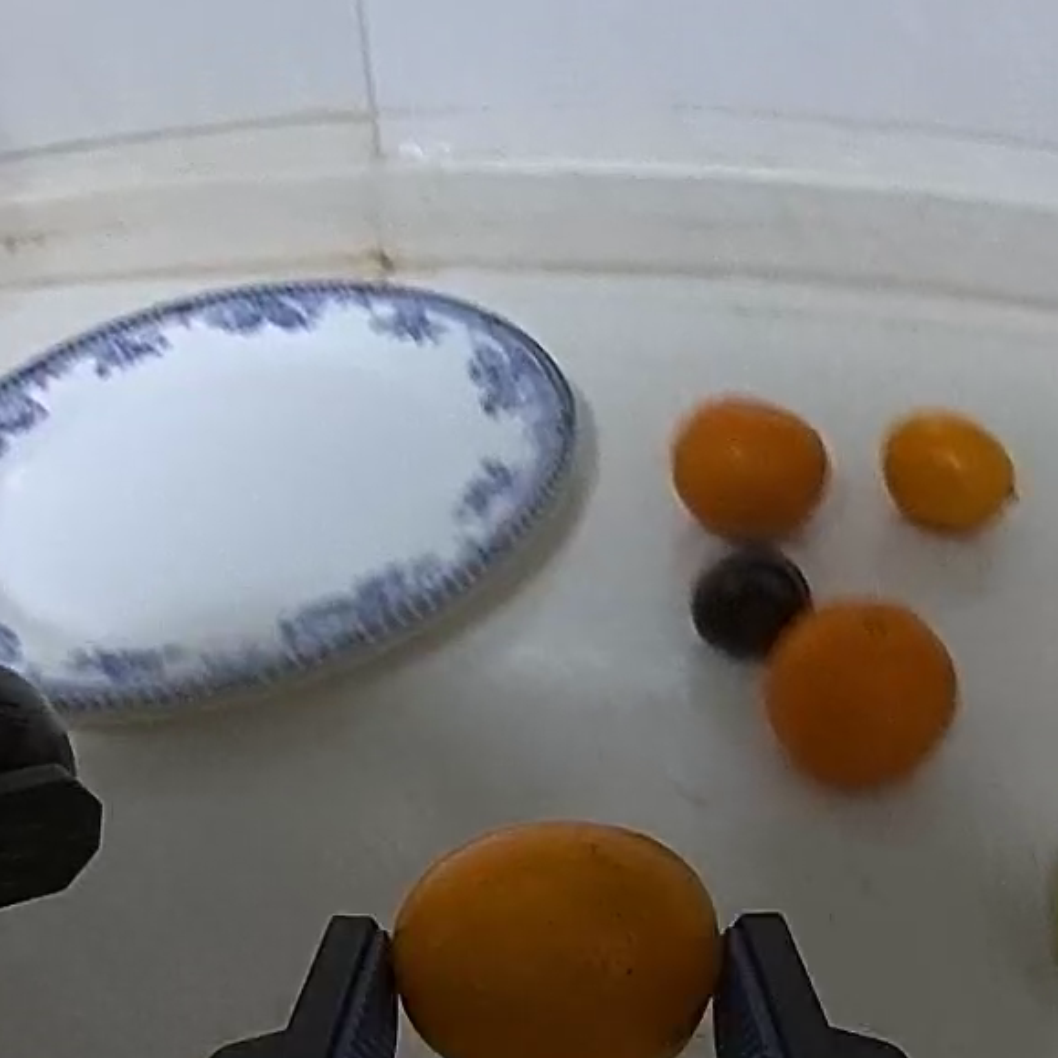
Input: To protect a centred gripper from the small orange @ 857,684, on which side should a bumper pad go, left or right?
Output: right
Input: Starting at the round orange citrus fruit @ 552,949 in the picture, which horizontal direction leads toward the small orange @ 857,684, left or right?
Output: right
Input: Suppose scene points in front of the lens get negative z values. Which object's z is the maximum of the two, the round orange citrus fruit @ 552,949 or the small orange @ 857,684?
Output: the round orange citrus fruit
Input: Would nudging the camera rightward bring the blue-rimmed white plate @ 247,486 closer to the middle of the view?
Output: no
